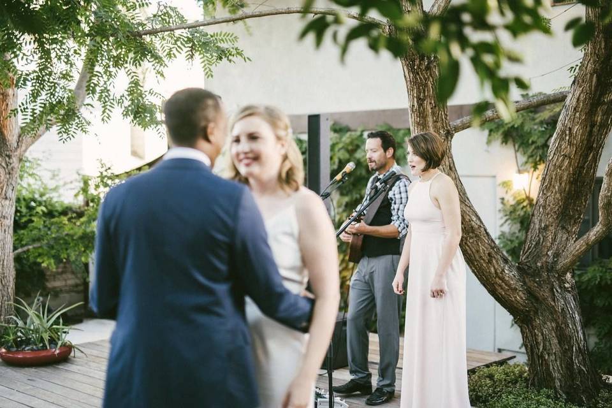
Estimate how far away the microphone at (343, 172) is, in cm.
402.7
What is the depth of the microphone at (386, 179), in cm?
465.6
